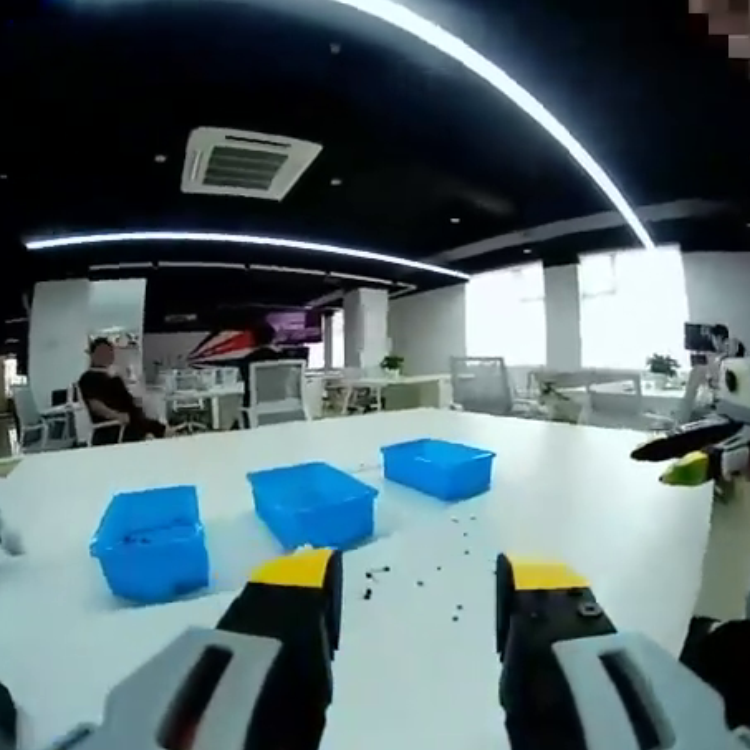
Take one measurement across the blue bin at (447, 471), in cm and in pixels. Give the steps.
Actual size ≈ 18.1 cm
Edges: (383, 458), (490, 480)
Apparent size = √((490 - 383)² + (480 - 458)²) = 109 px
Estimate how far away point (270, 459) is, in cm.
70.3
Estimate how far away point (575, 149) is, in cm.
185.8
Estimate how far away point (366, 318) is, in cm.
550.7
